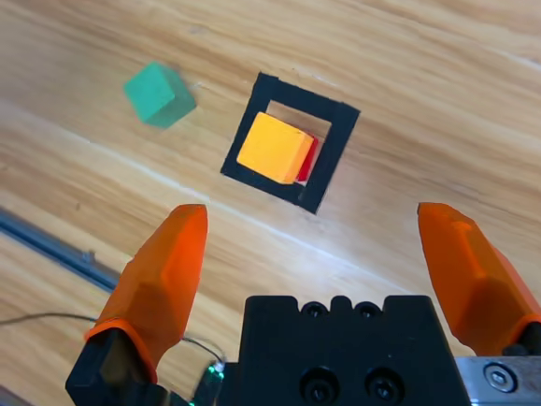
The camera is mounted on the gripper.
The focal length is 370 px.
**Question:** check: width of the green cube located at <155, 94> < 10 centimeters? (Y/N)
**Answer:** Y.

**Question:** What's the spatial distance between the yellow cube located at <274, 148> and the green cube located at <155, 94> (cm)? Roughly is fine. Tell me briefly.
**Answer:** roughly 14 centimeters

